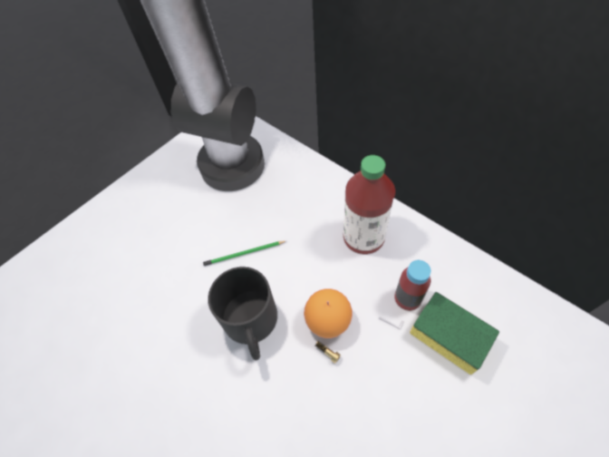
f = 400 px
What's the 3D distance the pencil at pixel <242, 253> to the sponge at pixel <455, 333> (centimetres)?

34.2

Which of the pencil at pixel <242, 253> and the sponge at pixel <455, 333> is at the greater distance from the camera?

pencil

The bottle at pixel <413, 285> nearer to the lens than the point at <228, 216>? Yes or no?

Yes.

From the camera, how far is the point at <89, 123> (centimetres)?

199.6

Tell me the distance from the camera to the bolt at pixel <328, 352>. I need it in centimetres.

55.8

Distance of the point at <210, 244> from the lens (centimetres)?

67.8

